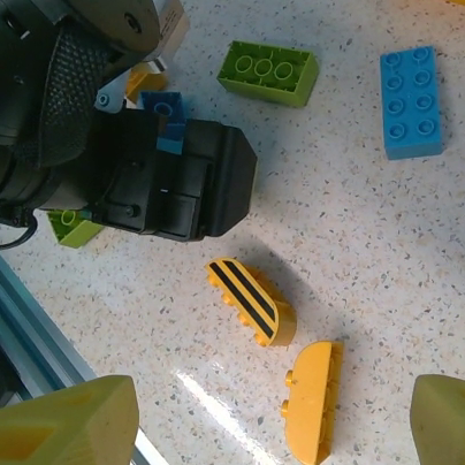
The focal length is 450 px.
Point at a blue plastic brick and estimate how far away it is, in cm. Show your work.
Location: (411, 124)
Endpoints: (406, 51), (414, 157)
Size in the image = √((414 - 406)² + (157 - 51)²) = 106 px
Actual size ≈ 6.6 cm
Distance = focal length · actual size / size in the image = 450 · 6.6 / 106 = 28.0 cm
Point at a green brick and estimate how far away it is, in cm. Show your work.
Location: (268, 73)
Endpoints: (224, 62), (314, 82)
Size in the image = √((314 - 224)² + (82 - 62)²) = 92 px
Actual size ≈ 6.7 cm
Distance = focal length · actual size / size in the image = 450 · 6.7 / 92 = 32.8 cm
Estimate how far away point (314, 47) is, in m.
0.321
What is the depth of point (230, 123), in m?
0.331
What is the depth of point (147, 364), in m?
0.308
